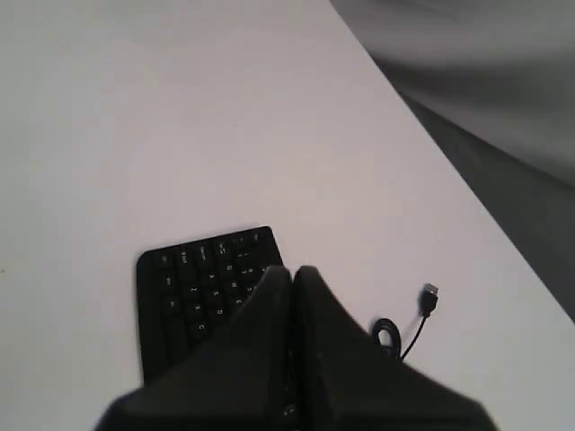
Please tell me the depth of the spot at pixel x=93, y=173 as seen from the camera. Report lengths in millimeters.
Somewhere near 507 millimeters.
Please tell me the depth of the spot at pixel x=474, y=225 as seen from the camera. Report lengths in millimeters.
Somewhere near 558 millimeters.
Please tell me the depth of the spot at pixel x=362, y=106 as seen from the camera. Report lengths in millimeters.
Somewhere near 650 millimeters.
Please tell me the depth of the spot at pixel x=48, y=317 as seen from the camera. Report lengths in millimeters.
Somewhere near 407 millimeters.
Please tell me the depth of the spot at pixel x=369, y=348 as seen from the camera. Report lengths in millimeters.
Somewhere near 75 millimeters.
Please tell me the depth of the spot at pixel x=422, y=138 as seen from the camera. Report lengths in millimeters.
Somewhere near 627 millimeters.
